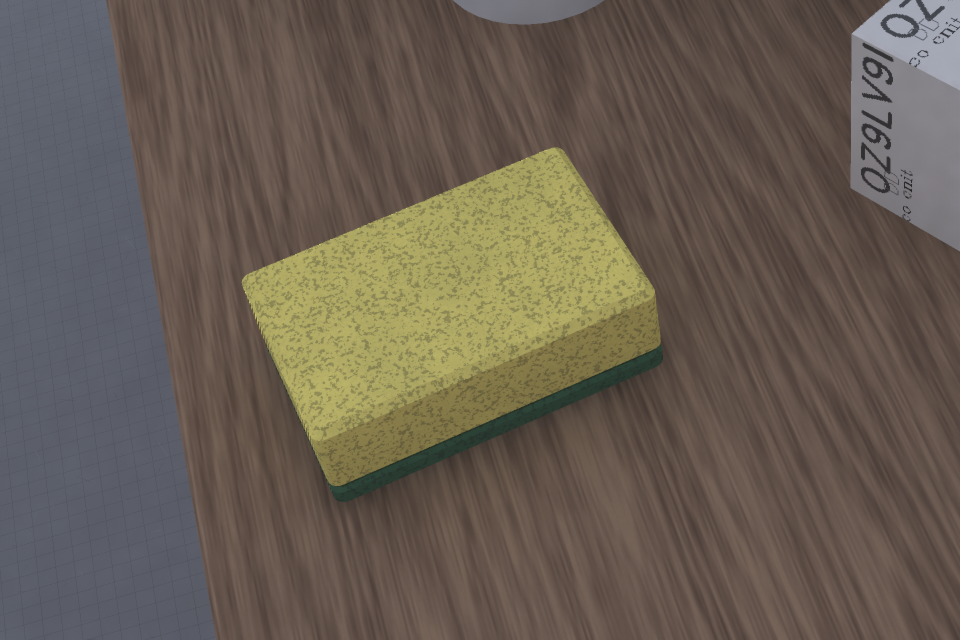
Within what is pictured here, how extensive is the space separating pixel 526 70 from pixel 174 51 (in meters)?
0.11

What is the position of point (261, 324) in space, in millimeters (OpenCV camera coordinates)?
(-52, 1, 443)

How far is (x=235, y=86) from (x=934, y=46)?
207mm

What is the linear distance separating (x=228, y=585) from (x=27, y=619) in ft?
2.70

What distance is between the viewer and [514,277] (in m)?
0.44

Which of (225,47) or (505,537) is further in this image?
(225,47)

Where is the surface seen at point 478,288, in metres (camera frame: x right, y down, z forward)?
(0.000, -0.007, 0.437)

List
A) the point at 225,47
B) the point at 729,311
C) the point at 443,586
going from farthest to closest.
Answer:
the point at 225,47, the point at 729,311, the point at 443,586

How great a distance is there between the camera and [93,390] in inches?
51.98

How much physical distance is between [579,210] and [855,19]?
119mm

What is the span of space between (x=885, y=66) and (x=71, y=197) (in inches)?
43.09

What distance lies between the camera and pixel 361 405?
421mm

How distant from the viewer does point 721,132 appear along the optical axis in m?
0.50

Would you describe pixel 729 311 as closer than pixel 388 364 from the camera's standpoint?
No

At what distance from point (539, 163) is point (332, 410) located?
0.281ft

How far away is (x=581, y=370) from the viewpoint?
1.440 ft

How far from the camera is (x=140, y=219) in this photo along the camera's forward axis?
141.9 cm

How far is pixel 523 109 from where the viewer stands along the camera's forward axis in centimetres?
51.3

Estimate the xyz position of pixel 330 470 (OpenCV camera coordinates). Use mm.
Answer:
(-35, 35, 429)

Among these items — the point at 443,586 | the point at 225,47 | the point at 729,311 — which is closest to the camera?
the point at 443,586

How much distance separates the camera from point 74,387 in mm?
1325

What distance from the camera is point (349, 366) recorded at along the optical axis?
1.407 ft
